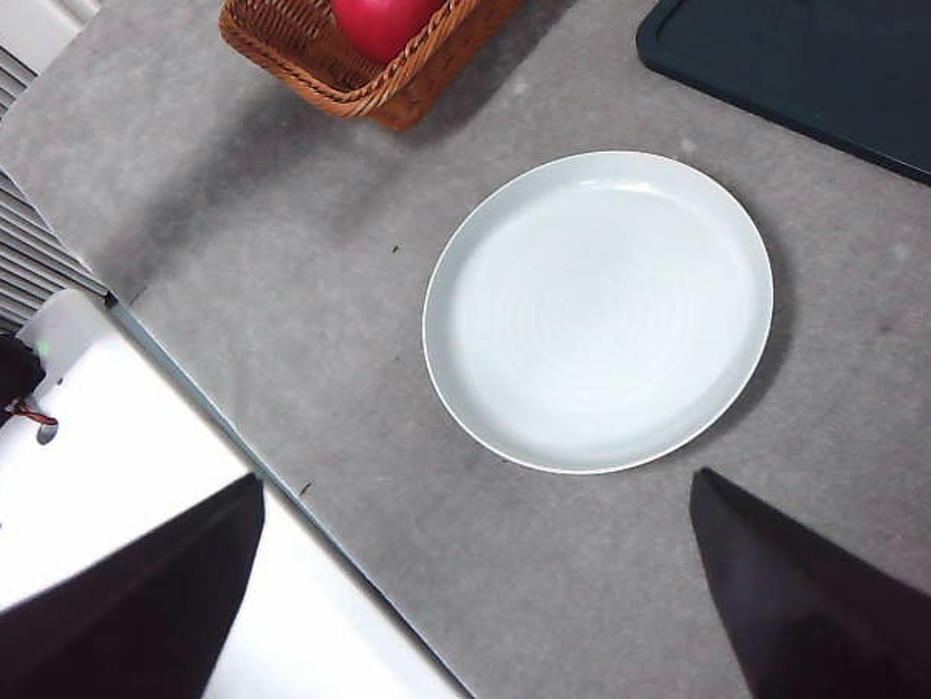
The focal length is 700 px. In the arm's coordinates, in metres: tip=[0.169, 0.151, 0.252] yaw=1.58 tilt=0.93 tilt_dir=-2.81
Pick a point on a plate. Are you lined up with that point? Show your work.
Plate: pixel (597, 305)
Where the gripper would land if it went straight down: (675, 620)
Error right in the picture: about -0.020 m
Error up in the picture: about 0.158 m
Picture right, in the arm's axes = (cos(yaw), sin(yaw)) = (cos(1.58), sin(1.58)) = (-0.009, 1.000)
Picture up, in the arm's axes = (-sin(yaw), cos(yaw)) = (-1.000, -0.009)
Move = error right * picture right + error up * picture up = -0.020 * (-0.009, 1.000) + 0.158 * (-1.000, -0.009) = (-0.158, -0.021) m
Target = tip + move = (0.169, 0.151) + (-0.158, -0.021) = (0.011, 0.130) m
Length of the move = sqrt((-0.158)^2 + (-0.021)^2) = 0.159 m
Lined up (within 0.02 m)? 0.159 >= 0.02, so no
